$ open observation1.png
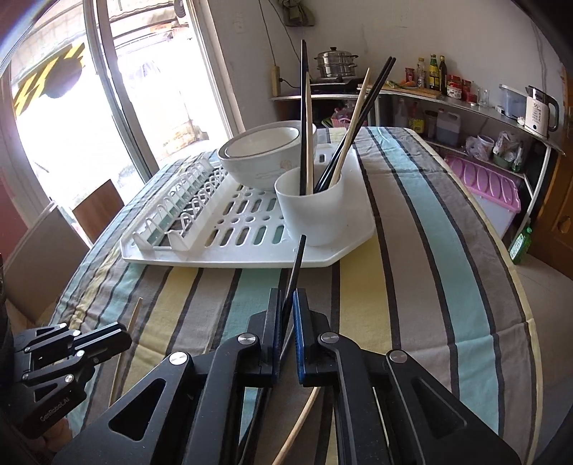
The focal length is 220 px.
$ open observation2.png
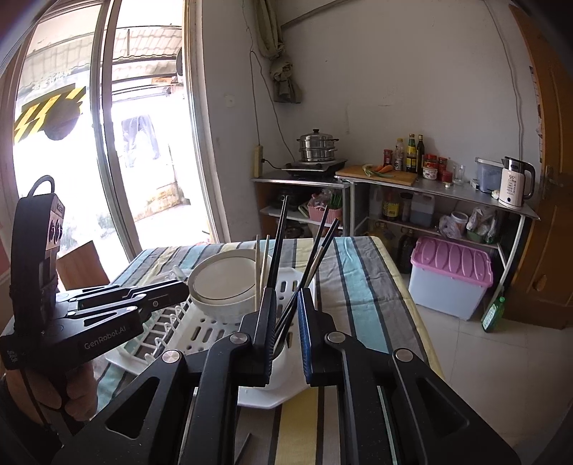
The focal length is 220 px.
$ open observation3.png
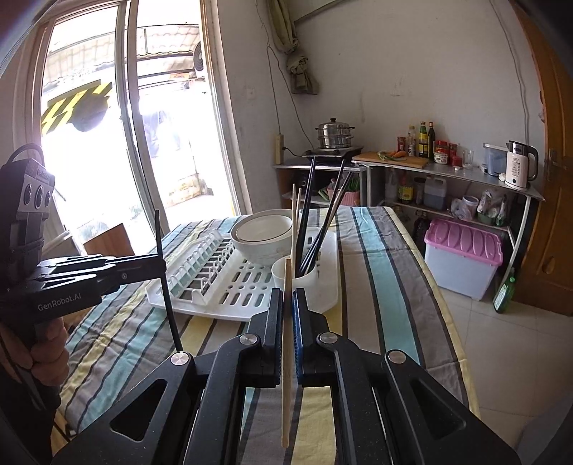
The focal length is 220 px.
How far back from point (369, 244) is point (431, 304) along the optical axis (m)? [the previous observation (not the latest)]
0.519
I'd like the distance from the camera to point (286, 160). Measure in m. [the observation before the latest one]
1.776
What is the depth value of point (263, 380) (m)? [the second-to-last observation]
0.065
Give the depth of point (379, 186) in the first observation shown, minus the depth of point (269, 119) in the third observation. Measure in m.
-1.182
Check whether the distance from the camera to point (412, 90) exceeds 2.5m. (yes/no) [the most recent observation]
No
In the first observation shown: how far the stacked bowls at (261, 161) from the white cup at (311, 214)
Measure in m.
0.111
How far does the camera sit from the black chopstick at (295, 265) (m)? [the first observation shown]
0.144
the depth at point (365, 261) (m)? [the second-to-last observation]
0.478
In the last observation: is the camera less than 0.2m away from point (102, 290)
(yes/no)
Yes
